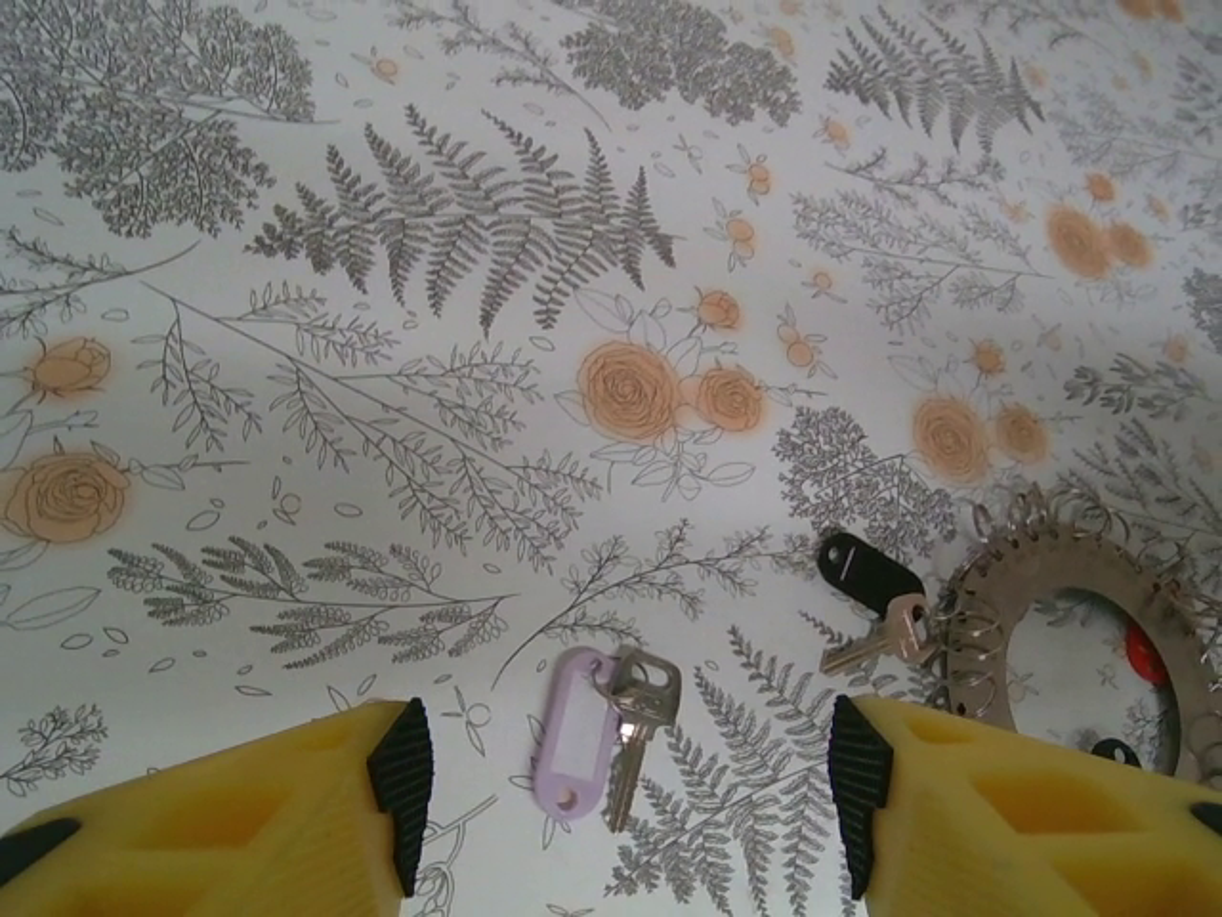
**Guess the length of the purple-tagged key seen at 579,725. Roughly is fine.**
~5 centimeters.

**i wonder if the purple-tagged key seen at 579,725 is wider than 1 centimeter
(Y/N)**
Y.

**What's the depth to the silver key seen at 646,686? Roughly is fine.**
~24 centimeters.

